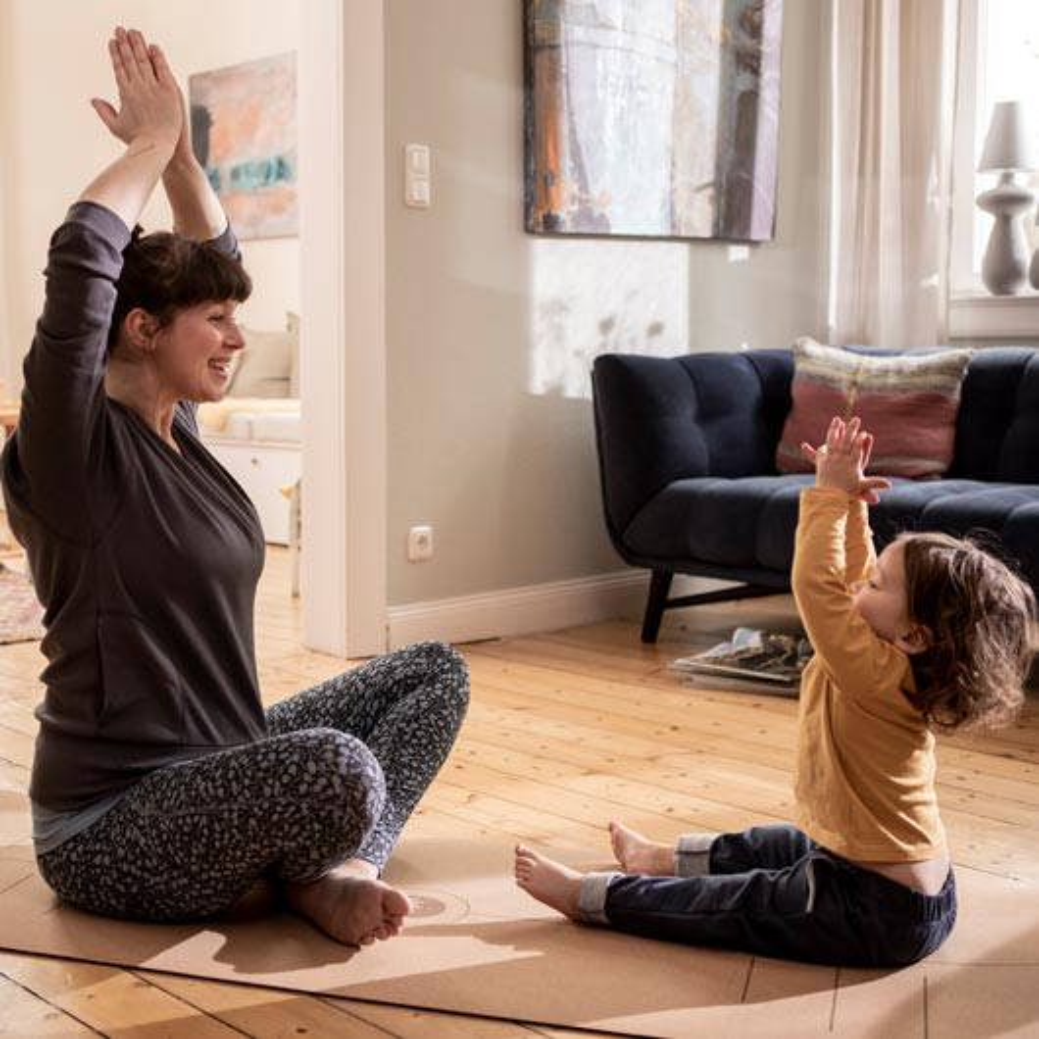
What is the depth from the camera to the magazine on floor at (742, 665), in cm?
353.9
